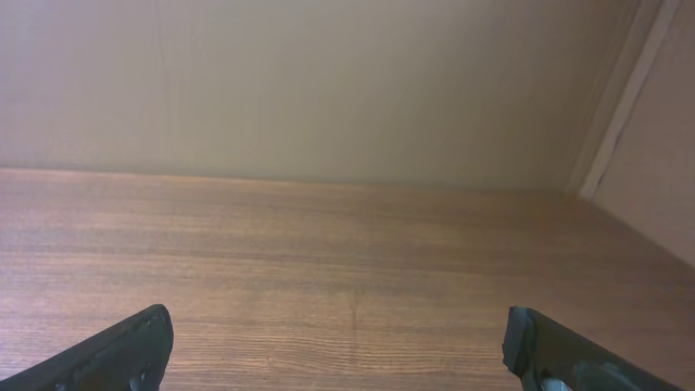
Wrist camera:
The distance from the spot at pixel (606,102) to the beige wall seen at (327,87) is 48.6 centimetres.
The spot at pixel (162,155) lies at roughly 61.1 centimetres from the camera.
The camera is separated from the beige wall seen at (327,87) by 57.7 centimetres.
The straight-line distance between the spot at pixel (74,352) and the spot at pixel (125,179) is 61.1 centimetres.
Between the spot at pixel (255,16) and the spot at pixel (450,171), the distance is 41.8 centimetres.
